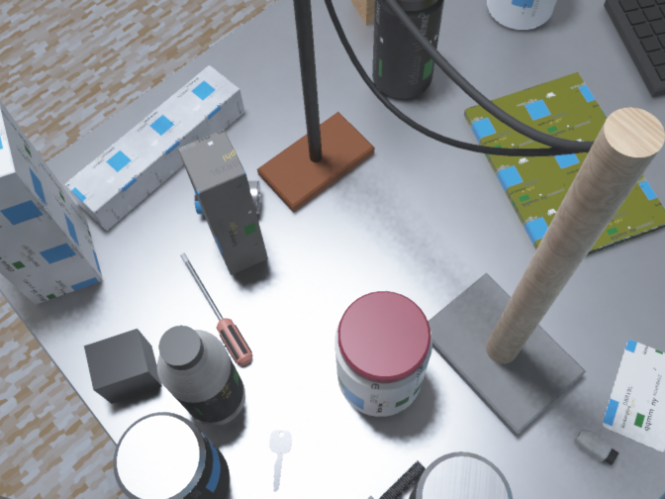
Quick one: the plug at column 596, row 447 nearer the lens than the surface at column 598, row 223?
1: No
2: Yes
=> 1
Find which of the can at column 169, row 460 and the block at column 122, row 366 lies farther from the camera.
1: the block
2: the can
=> 1
how far away is the key at column 279, row 449 from the camera in this shot
1: 0.191 m
2: 0.348 m
3: 0.635 m
=> 3
Using depth, how far is the surface at column 554, row 381 from the key at column 279, row 449?
1: 0.165 m
2: 0.111 m
3: 0.363 m
4: 0.245 m
=> 4
please estimate depth for the surface at column 509, row 158
1: 1.462 m
2: 0.375 m
3: 0.740 m
4: 2.889 m
=> 3
How far is the surface at column 641, row 135 from where the picture was taken?
1: 0.497 m
2: 0.718 m
3: 0.344 m
4: 0.238 m
=> 3
Depth reading at the surface at column 258, row 136?
1: 0.773 m
2: 0.450 m
=> 1
